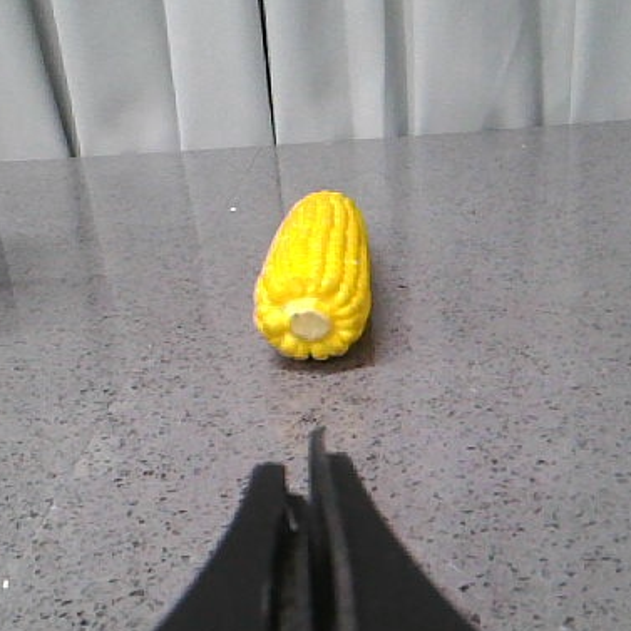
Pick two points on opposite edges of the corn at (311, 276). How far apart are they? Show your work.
Real size ≈ 5.0 cm
Edge pixels: (258, 276), (370, 276)
Size in the image = 370 − 258 = 112 px
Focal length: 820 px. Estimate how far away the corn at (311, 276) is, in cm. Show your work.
Distance = focal length × real size ÷ size in the image = 820 × 5.0 ÷ 112 = 36.6 cm
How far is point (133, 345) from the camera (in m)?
0.399
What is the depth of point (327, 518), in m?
0.095
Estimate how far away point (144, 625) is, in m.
0.231
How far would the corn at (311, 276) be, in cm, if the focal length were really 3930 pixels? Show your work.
Distance = focal length × real size ÷ size in the image = 3930 × 5.0 ÷ 112 = 175.4 cm
